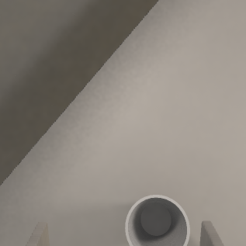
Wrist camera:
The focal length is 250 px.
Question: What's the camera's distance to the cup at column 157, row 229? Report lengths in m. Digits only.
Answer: 0.345

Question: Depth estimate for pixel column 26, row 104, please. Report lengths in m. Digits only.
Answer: 0.650

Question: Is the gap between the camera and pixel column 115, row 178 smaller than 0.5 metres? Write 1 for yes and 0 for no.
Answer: 1

